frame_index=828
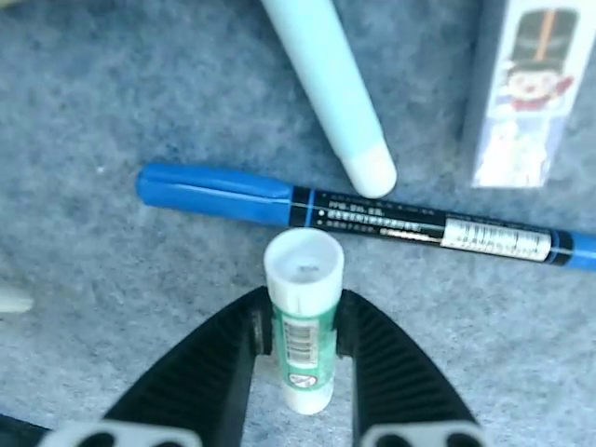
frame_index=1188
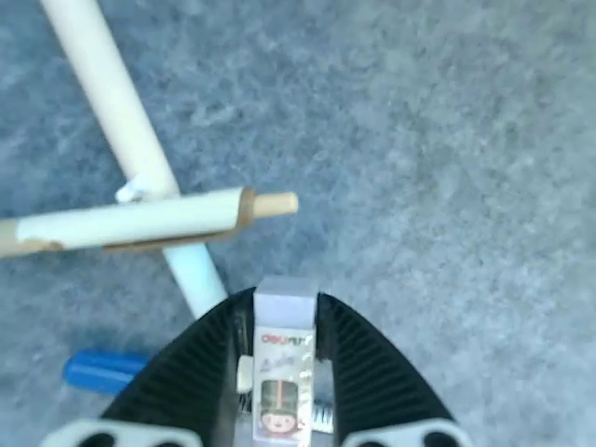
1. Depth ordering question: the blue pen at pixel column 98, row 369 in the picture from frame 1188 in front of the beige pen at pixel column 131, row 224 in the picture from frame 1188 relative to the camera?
No.
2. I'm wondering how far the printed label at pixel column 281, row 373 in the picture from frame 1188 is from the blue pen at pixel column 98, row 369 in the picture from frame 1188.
0.065 metres.
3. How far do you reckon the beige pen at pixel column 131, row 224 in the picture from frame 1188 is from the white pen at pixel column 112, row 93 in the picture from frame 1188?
0.034 metres.
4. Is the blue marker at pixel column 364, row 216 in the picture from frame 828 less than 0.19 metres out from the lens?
Yes.
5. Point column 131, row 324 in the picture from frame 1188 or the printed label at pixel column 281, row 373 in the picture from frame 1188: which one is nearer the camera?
The printed label at pixel column 281, row 373 in the picture from frame 1188.
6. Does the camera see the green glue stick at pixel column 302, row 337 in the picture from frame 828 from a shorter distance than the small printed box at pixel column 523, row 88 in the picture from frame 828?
No.
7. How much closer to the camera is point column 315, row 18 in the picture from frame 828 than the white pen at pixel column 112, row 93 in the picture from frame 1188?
0.027 metres.
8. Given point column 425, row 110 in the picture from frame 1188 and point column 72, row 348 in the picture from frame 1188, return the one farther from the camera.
Point column 72, row 348 in the picture from frame 1188.
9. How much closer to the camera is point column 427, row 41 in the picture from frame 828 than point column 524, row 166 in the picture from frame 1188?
0.037 metres.
